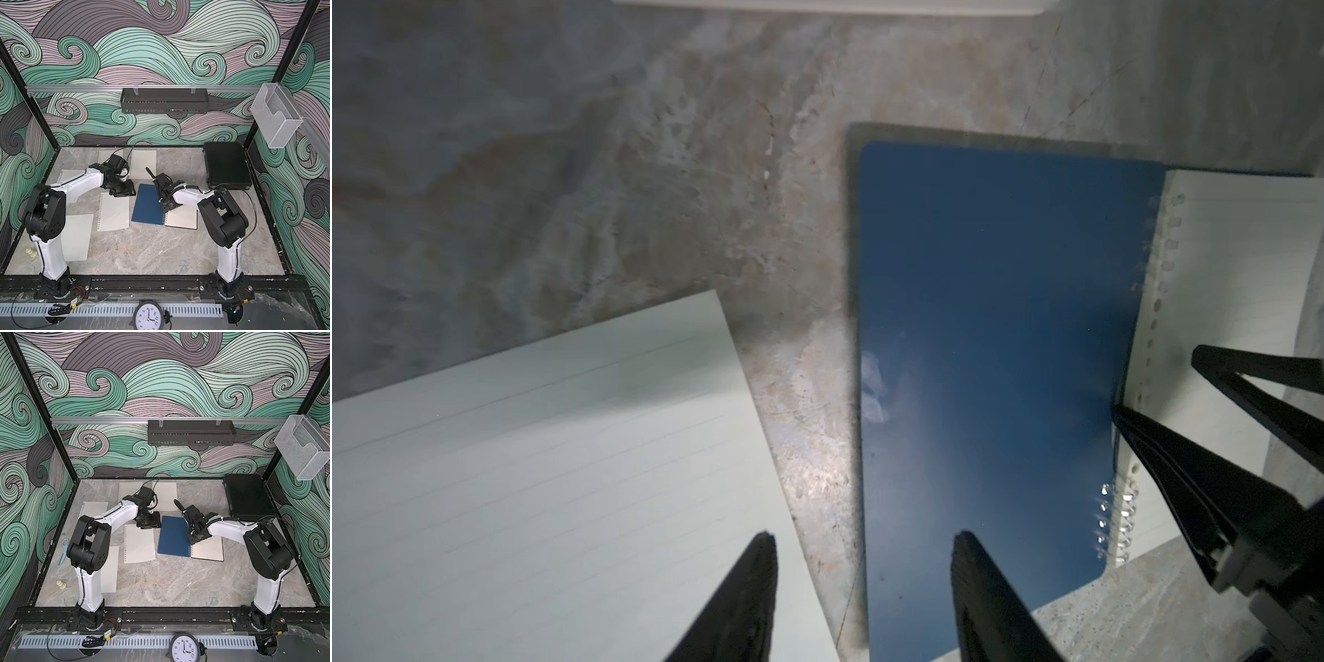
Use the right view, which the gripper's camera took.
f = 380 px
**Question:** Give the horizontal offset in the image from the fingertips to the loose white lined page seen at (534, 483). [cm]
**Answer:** Around 10.5cm left.

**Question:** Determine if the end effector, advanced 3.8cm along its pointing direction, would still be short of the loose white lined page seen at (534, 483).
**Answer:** no

